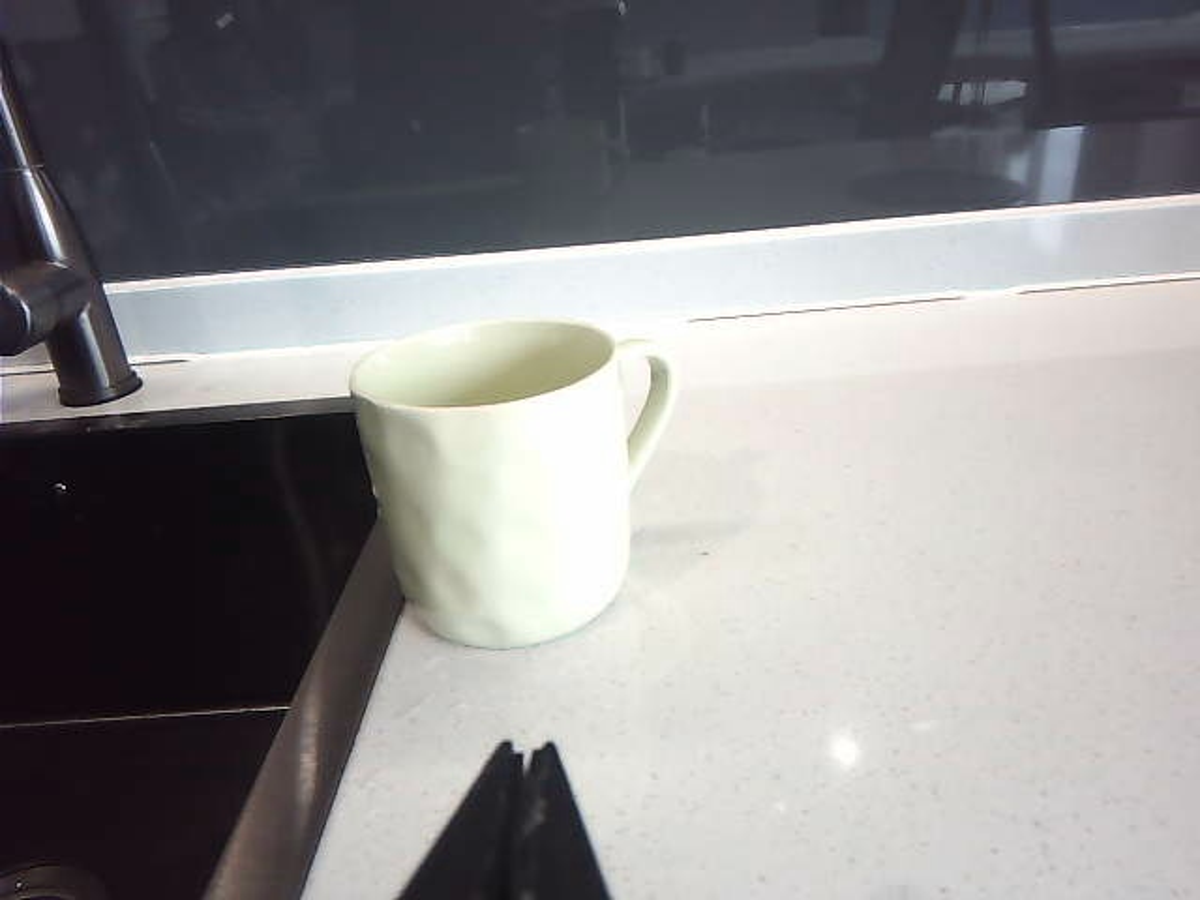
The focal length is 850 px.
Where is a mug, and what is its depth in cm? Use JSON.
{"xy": [507, 464], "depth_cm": 25.4}
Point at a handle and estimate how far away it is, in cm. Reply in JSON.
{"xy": [651, 420], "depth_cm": 33.9}
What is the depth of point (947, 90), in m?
0.561
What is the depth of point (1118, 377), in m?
0.453
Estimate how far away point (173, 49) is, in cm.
54.2
